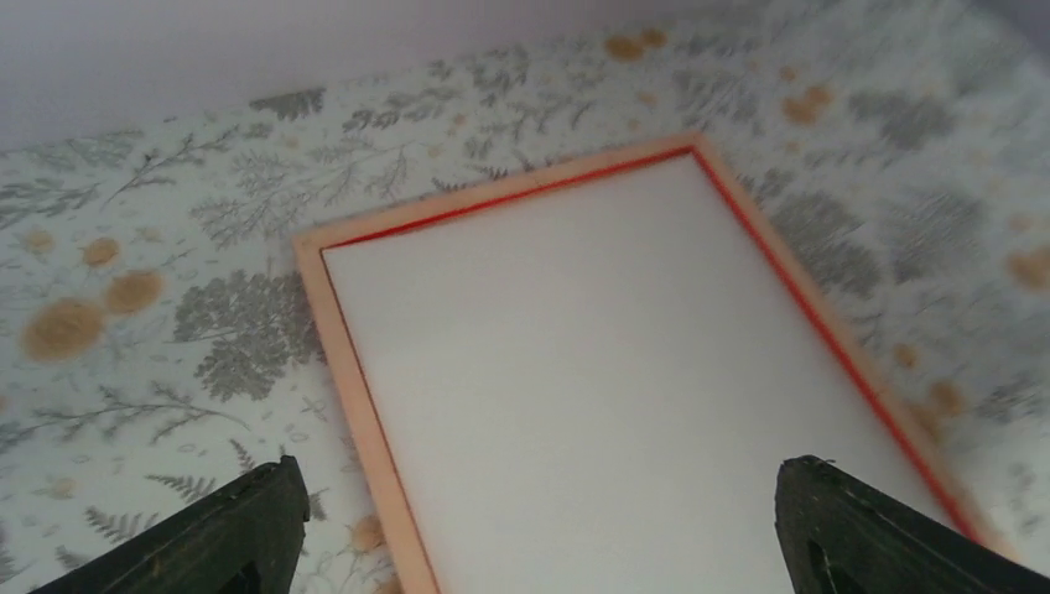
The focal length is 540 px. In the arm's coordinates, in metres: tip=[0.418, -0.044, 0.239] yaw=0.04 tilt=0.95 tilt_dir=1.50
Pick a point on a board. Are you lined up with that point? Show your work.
Board: pixel (592, 352)
Where the gripper would land if lowered straight down: (475, 558)
Gap right in the picture ≈ 0.073 m
Gap up in the picture ≈ 0.127 m
Picture right, in the arm's axes = (cos(yaw), sin(yaw)) = (cos(0.04), sin(0.04)) = (0.999, 0.040)
Picture up, in the arm's axes = (-sin(yaw), cos(yaw)) = (-0.040, 0.999)
Move = gap right × picture right + gap up × picture up = 0.073 × (0.999, 0.040) + 0.127 × (-0.040, 0.999) = (0.068, 0.130) m
New position = tip + move = (0.418, -0.044) + (0.068, 0.130) = (0.486, 0.086) m
Distance to move = √(0.068² + 0.130²) = 0.147 m
Lined up (within 0.02 m)? 0.147 ≥ 0.02, so no
